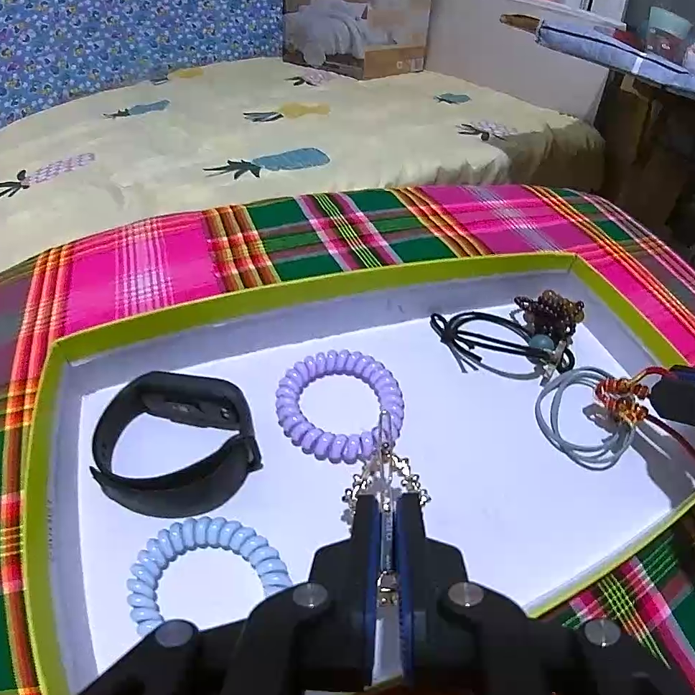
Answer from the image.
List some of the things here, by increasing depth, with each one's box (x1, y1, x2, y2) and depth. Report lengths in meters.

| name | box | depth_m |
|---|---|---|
| blue spiral hair tie | [126, 516, 293, 636] | 0.130 |
| black fitness band | [90, 371, 262, 518] | 0.136 |
| purple spiral hair tie | [276, 350, 404, 464] | 0.164 |
| black cord bracelet | [430, 311, 575, 379] | 0.218 |

